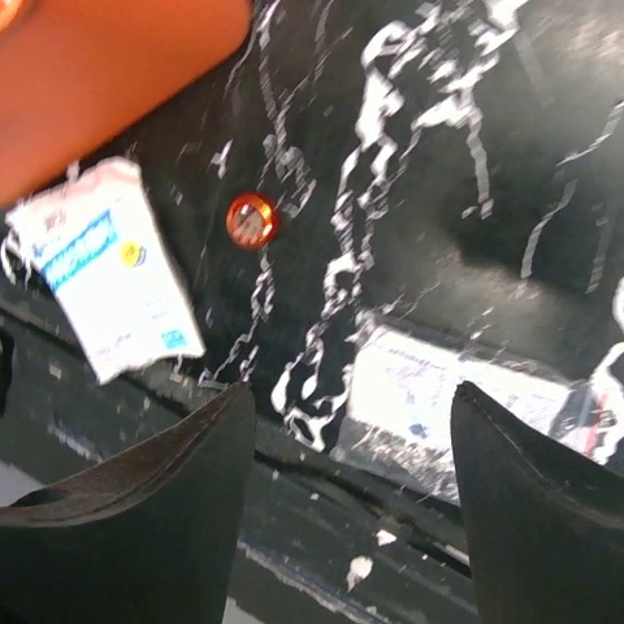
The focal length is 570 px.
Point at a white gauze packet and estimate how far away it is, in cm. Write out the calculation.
Position in the image: (83, 226)
Opposite edges: (67, 182), (140, 367)
Size in the image = sqrt((140 - 67)^2 + (367 - 182)^2) = 199 px
Physical size ≈ 10.8 cm
Distance = focal length * physical size / size in the image = 570 * 10.8 / 199 = 30.9 cm
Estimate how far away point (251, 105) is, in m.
0.270
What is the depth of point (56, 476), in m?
0.410
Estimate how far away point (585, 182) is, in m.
0.230
